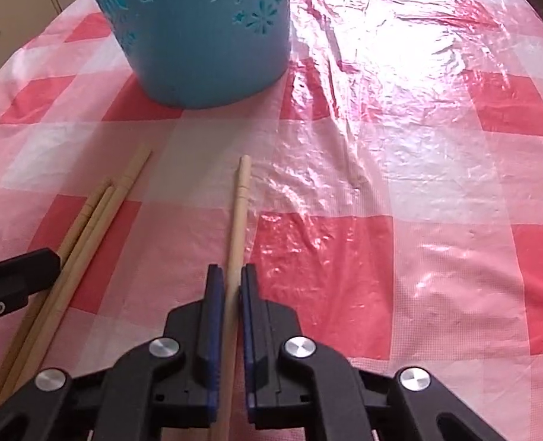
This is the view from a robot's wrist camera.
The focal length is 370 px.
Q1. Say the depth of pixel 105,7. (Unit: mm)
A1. The depth is 147 mm.

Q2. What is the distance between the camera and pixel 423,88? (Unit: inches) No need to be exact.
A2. I'd estimate 7 in.

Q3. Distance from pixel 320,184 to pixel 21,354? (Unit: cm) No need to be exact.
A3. I'd say 15 cm.

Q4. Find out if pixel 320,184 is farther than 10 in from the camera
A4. nope

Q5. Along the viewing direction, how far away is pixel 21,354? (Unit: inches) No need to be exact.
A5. Approximately 5 in.

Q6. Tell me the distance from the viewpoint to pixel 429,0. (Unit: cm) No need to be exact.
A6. The depth is 25 cm.

